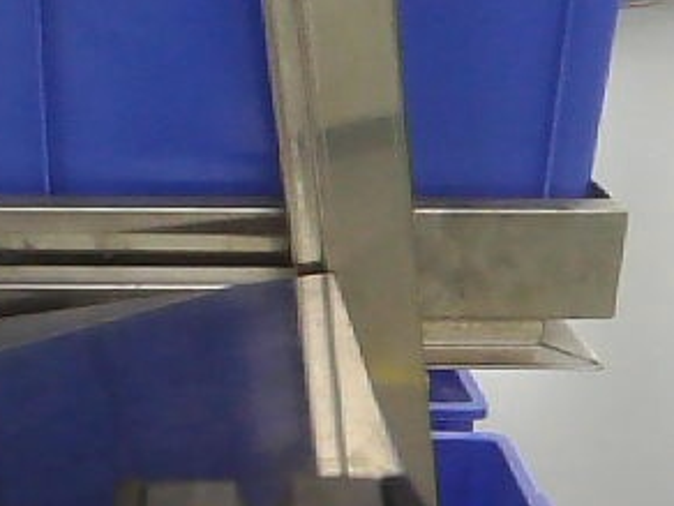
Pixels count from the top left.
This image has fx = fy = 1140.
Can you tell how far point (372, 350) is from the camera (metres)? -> 0.615
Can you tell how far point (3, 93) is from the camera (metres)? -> 0.597
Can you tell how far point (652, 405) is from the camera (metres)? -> 1.991
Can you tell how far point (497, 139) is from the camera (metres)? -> 0.664
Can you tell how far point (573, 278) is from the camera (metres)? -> 0.678
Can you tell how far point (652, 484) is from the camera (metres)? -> 1.783
